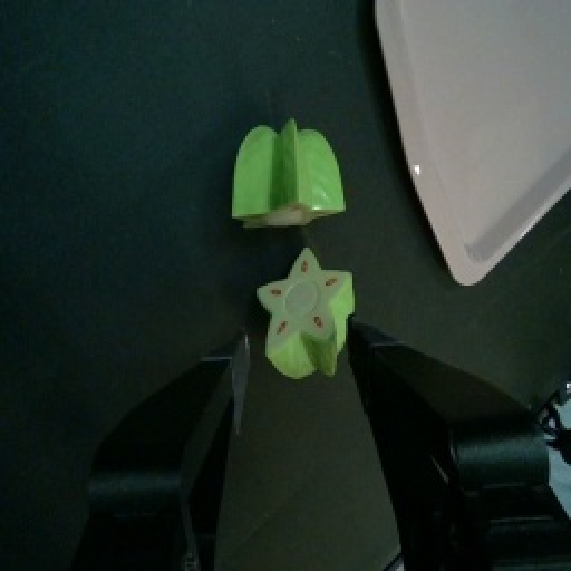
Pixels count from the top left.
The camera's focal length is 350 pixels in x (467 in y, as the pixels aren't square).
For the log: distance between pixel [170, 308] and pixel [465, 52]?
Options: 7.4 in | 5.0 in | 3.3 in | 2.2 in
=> 7.4 in
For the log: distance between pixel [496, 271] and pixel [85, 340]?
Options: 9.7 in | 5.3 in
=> 9.7 in
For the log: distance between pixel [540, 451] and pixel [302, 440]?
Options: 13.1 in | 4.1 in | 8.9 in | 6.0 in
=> 6.0 in
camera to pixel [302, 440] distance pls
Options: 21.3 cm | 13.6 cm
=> 21.3 cm
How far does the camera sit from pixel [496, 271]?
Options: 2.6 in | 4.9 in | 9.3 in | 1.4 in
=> 9.3 in
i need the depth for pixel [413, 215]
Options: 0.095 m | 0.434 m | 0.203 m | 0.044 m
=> 0.203 m
